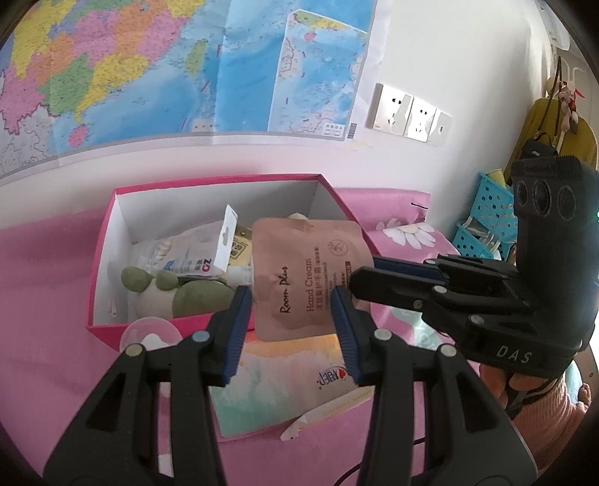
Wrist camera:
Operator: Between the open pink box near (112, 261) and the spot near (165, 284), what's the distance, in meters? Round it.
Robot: 0.07 meters
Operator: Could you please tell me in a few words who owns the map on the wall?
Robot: Sorry, the photo can't show that.
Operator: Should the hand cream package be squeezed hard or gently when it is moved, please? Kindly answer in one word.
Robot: Gently
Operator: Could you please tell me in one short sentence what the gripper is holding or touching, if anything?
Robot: The gripper is holding a pink hand cream package between its fingers.
